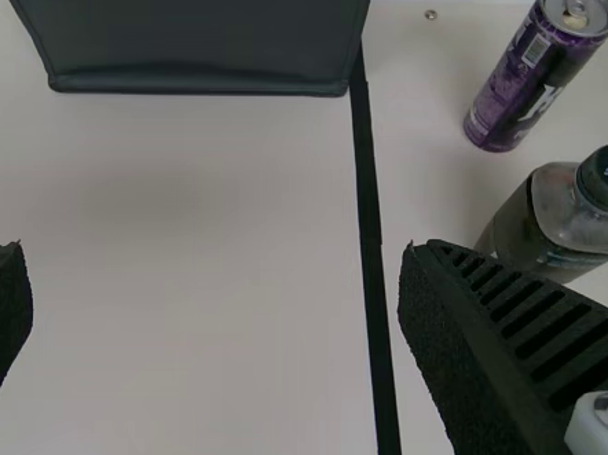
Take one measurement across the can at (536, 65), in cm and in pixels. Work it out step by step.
True size ≈ 5.4 cm
Edges: (510, 44), (563, 88)
Size in the image = √((563 - 510)² + (88 - 44)²) = 69 px
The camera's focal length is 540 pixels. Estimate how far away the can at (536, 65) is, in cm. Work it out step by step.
Distance from the camera = focal length × true size / size in the image = 540 × 5.4 / 69 = 42.3 cm
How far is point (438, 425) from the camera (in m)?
0.408
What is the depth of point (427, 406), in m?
0.413
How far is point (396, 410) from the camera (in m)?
0.412
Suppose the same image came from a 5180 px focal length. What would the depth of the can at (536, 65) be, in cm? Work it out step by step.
Distance from the camera = focal length × true size / size in the image = 5180 × 5.4 / 69 = 405.4 cm
